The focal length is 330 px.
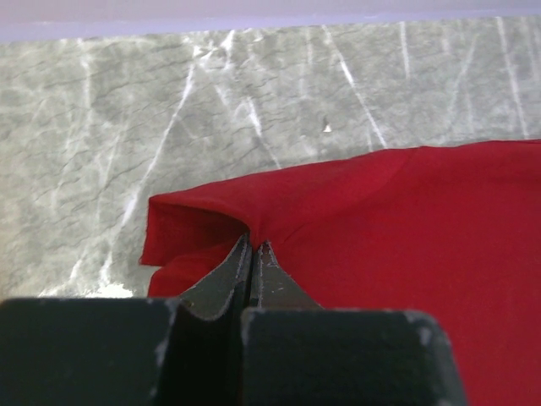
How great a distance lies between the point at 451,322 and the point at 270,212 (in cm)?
19.6

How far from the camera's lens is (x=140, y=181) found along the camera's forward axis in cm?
21.0

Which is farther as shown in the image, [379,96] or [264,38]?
[379,96]

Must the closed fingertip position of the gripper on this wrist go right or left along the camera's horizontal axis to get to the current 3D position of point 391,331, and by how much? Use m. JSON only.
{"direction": "right", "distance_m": 0.018}

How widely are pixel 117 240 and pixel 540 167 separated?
0.392 metres

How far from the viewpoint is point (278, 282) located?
0.093 meters

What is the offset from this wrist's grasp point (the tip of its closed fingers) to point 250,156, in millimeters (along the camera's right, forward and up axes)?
(-8, 89, 53)

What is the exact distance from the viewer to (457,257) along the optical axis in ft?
0.967

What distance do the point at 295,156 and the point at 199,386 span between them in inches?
8.33

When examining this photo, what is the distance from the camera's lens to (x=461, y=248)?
29.8 cm

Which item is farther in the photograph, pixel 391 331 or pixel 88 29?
pixel 88 29

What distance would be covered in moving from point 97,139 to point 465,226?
1.021 feet

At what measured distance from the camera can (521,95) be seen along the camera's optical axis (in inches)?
14.20

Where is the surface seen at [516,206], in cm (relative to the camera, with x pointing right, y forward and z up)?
(25.0, 33.1, -0.2)

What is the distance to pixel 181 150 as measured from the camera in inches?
8.77

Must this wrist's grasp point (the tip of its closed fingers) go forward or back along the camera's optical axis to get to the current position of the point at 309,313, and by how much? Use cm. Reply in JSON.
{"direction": "back", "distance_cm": 11.6}

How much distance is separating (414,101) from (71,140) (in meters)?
0.282

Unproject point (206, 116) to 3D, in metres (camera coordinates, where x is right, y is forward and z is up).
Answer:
(-0.044, 0.234, 0.063)

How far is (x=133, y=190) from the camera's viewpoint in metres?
0.207

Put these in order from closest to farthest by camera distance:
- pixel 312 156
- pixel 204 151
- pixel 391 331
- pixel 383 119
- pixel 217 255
pixel 391 331 → pixel 217 255 → pixel 204 151 → pixel 312 156 → pixel 383 119

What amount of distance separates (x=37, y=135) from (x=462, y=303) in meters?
0.348

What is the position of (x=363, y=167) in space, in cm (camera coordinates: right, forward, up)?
(7.4, 26.0, 3.0)

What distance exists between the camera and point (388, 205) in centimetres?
27.7

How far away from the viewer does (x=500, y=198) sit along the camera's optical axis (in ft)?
1.069

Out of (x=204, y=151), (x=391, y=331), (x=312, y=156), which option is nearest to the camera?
(x=391, y=331)

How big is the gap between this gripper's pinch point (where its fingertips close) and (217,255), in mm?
65

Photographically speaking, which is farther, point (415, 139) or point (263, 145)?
point (415, 139)
